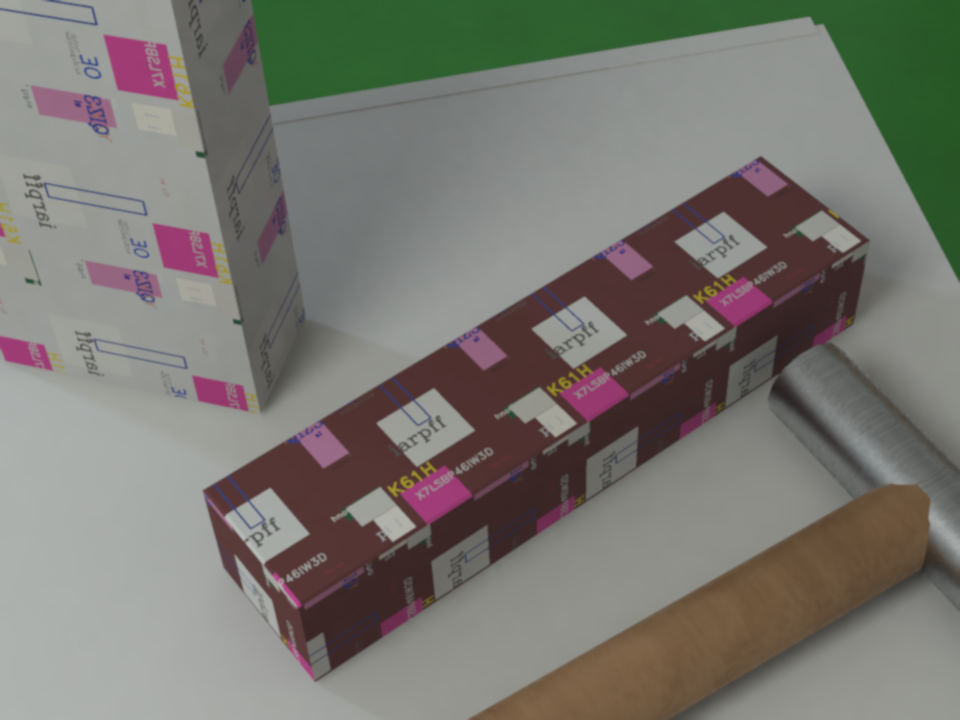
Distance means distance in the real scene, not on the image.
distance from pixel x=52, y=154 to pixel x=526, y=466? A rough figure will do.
I'd say 0.15 m.
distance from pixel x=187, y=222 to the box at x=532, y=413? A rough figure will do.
I'd say 0.11 m.
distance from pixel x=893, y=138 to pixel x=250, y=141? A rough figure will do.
I'd say 0.75 m.
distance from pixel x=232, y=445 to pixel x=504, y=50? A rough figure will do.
I'd say 0.74 m.
